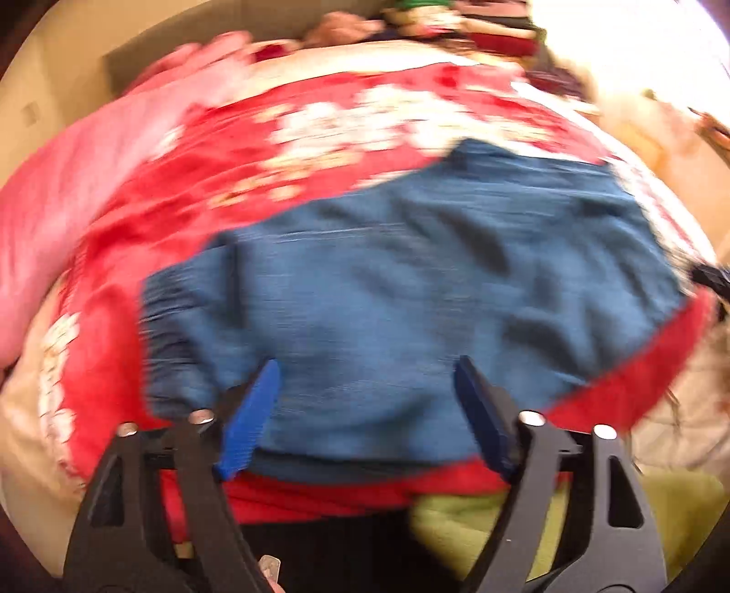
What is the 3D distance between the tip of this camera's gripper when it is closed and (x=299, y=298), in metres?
0.05

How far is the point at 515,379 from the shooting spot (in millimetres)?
139

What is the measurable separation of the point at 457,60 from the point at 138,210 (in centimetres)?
110.0

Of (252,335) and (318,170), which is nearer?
(252,335)

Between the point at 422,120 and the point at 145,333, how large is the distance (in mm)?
377

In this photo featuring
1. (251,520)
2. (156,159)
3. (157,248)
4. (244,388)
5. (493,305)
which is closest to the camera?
(244,388)

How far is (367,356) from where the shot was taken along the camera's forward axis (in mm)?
133

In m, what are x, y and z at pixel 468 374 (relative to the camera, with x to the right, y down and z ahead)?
(0.037, 0.030, 0.094)

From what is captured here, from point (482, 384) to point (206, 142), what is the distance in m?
0.40

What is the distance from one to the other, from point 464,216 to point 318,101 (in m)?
0.32

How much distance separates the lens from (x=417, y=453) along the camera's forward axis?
119mm

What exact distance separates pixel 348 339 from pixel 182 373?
0.281 feet

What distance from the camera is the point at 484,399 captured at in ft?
0.26

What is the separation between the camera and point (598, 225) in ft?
0.64

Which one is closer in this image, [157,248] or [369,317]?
[369,317]

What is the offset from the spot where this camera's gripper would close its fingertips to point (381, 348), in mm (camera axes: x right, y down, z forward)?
(9, -6, 8)

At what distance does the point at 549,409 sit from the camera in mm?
133

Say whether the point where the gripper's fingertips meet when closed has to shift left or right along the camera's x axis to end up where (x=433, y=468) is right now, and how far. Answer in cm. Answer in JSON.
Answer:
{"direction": "right", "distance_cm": 3.7}

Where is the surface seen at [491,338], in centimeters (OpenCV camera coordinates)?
(7.5, 2.8, 15.3)

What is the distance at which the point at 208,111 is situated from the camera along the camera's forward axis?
1.484 ft

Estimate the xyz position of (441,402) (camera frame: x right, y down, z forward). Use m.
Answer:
(0.039, 0.056, 0.132)

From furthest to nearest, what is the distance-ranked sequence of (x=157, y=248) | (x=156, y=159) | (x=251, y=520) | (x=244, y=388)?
(x=156, y=159), (x=157, y=248), (x=251, y=520), (x=244, y=388)

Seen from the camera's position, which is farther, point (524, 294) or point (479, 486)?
point (524, 294)

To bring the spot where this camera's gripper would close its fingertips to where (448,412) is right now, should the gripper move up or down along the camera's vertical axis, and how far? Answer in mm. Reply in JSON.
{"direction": "down", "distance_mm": 26}

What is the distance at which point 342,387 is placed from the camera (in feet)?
0.40

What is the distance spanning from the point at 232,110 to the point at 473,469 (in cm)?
64.6

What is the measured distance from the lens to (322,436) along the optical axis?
11.7 centimetres
